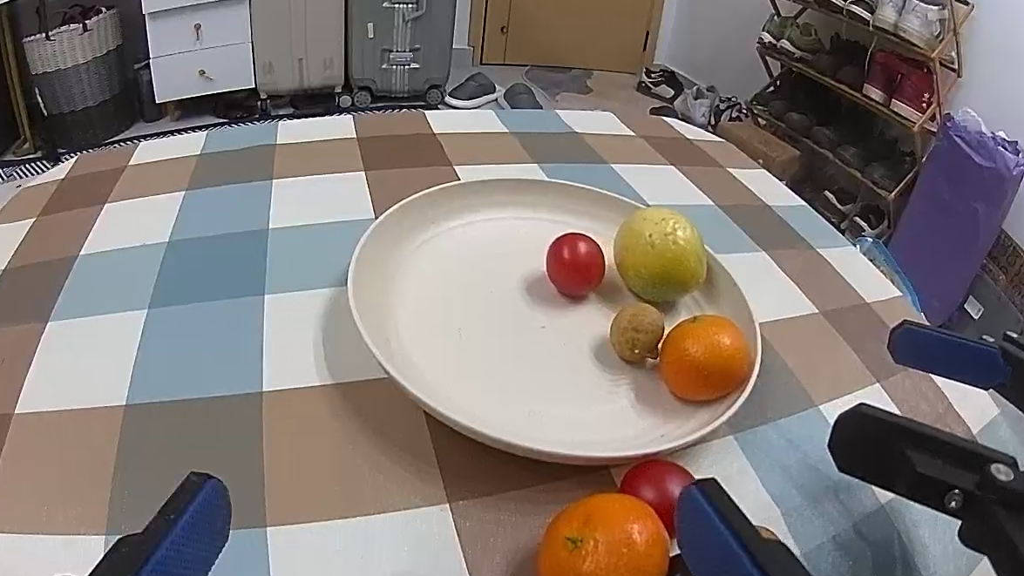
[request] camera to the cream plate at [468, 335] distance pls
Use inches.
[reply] 9.9 inches
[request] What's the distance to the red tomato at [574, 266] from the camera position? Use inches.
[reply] 10.2 inches
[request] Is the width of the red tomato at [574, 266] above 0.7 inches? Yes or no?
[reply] Yes
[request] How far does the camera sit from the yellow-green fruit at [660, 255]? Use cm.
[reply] 25.3 centimetres
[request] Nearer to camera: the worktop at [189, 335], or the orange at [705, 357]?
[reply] The orange
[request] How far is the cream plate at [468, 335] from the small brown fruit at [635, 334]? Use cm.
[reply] 7.7 centimetres
